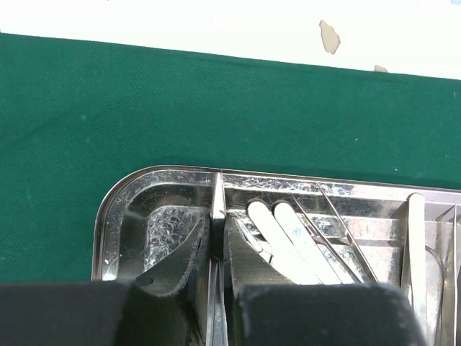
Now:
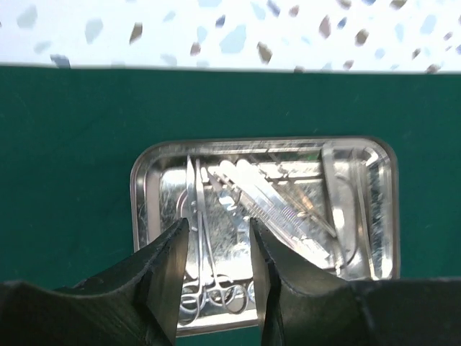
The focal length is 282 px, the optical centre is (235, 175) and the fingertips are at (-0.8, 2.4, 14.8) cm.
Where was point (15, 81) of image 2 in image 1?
out of view
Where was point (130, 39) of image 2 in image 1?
out of view
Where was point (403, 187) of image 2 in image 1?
out of view
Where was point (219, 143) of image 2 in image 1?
[251, 176]
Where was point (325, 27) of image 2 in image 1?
out of view
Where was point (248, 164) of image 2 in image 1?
[293, 213]
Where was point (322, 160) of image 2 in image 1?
[406, 219]
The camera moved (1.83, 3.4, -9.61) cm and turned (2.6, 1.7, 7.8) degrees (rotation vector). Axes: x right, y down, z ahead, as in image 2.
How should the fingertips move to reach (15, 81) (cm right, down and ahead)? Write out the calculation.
Match in image 1: out of view, so can't triangulate
Depth ≈ 22.0 cm
Right of the camera ≈ -17.4 cm
Down from the camera ≈ -7.5 cm
From the fingertips = (right, down, depth) - fingertips = (-17.4, -7.5, 22.0) - (-0.8, 2.4, 14.8) = (-16.6, -9.9, 7.2) cm
Between the fingers? no
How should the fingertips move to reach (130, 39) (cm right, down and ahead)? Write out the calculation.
Match in image 1: out of view, so can't triangulate
Depth ≈ 23.6 cm
Right of the camera ≈ -8.9 cm
Down from the camera ≈ -11.5 cm
From the fingertips = (right, down, depth) - fingertips = (-8.9, -11.5, 23.6) - (-0.8, 2.4, 14.8) = (-8.1, -13.9, 8.8) cm
Between the fingers? no
